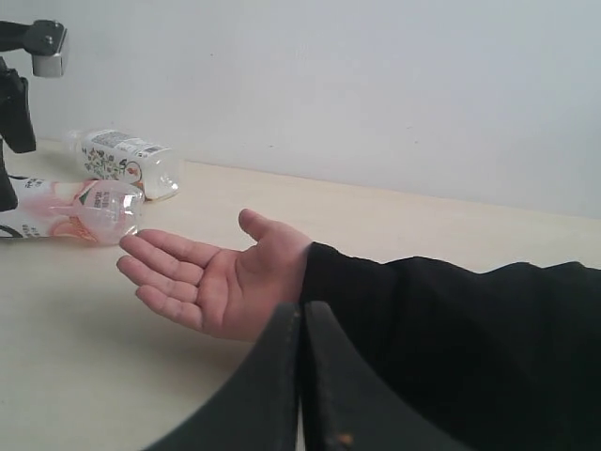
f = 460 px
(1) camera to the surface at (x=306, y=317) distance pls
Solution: 10.6 cm
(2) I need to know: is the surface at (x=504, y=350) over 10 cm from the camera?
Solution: Yes
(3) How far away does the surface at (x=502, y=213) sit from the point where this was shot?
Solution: 66.6 cm
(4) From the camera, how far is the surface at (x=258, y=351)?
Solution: 8.9 cm
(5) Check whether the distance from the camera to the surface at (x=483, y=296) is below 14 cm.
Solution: No
